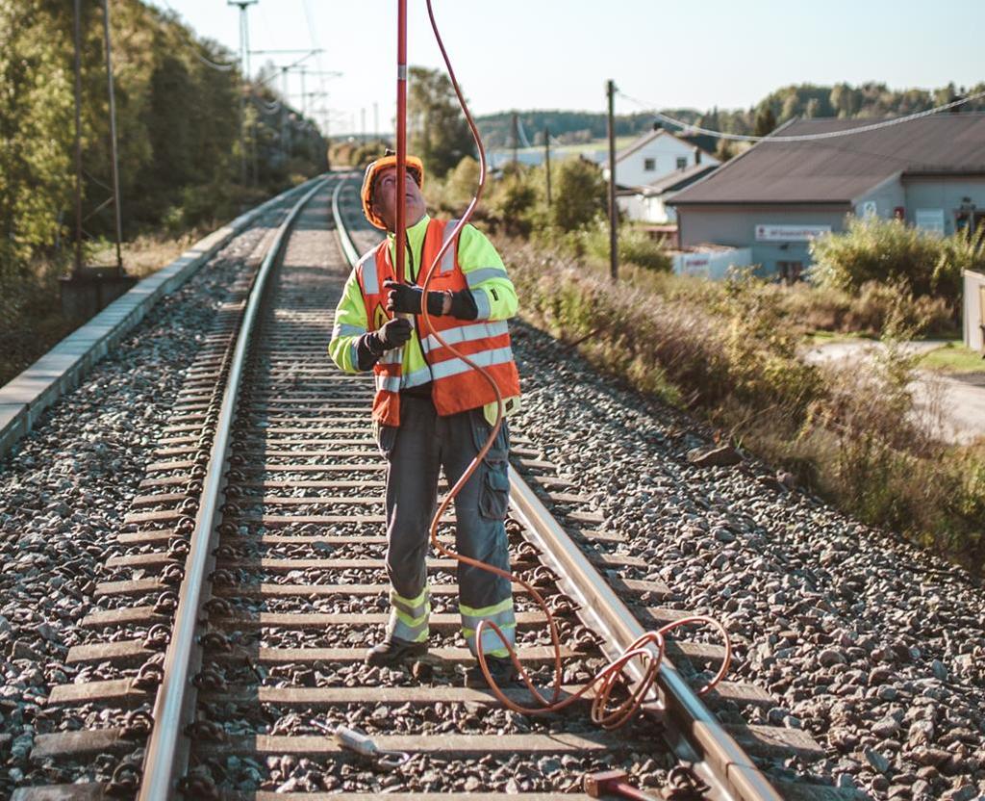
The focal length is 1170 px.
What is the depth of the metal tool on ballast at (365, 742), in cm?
388.7
